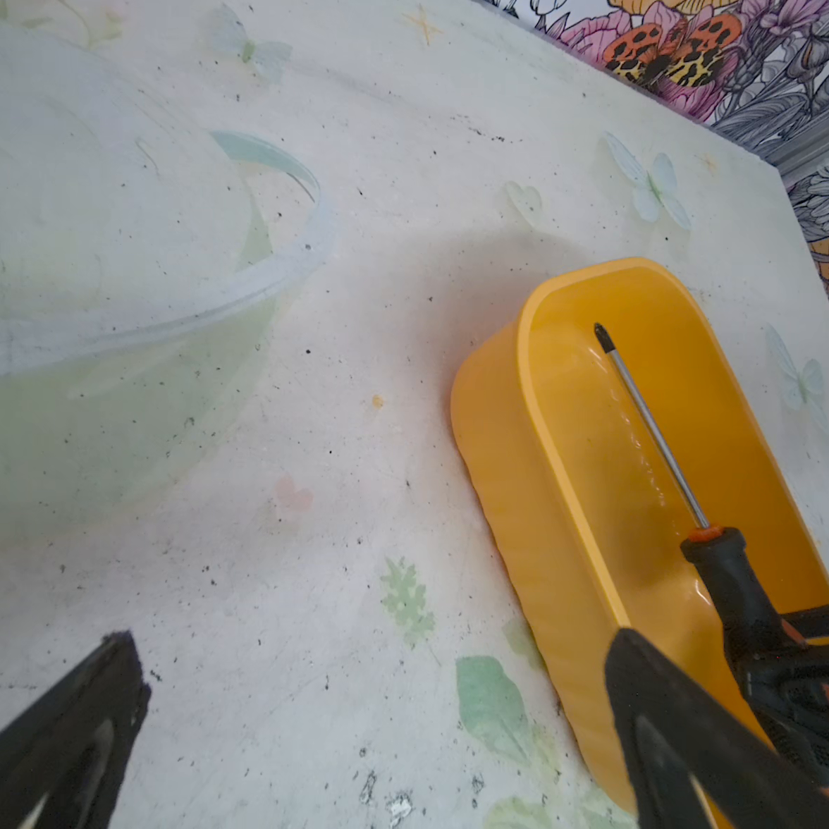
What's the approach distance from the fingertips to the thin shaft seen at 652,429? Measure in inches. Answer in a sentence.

That'd be 6.6 inches.

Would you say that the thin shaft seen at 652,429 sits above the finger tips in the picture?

Yes.

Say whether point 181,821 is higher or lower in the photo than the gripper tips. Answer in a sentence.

In the photo, point 181,821 appears lower than the gripper tips.

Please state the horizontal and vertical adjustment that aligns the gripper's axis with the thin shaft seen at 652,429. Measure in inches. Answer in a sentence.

It's 6.2 inches to the right and 2.0 inches down in the gripper's frame.

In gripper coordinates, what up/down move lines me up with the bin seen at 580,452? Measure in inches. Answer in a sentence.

The up/down offset of the bin seen at 580,452 from the tool axis, in the gripper's frame, is 2.8 inches down.

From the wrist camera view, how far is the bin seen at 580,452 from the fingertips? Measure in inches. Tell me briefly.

About 9.0 inches.

